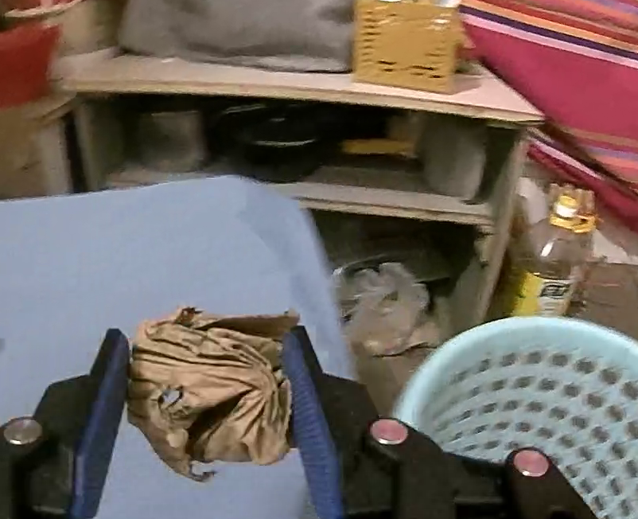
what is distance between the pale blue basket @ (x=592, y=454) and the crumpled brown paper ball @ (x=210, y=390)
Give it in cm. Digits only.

37.6

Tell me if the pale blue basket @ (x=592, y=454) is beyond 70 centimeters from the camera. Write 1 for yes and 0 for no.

0

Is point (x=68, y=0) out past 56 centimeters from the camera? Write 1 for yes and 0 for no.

1

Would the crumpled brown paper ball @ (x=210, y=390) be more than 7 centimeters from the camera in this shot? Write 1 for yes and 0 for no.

1

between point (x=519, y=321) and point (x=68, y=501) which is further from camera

point (x=519, y=321)

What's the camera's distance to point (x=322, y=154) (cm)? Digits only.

85.0

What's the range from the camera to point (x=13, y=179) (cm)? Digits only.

66.0

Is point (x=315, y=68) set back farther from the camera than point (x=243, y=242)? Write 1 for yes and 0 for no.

1

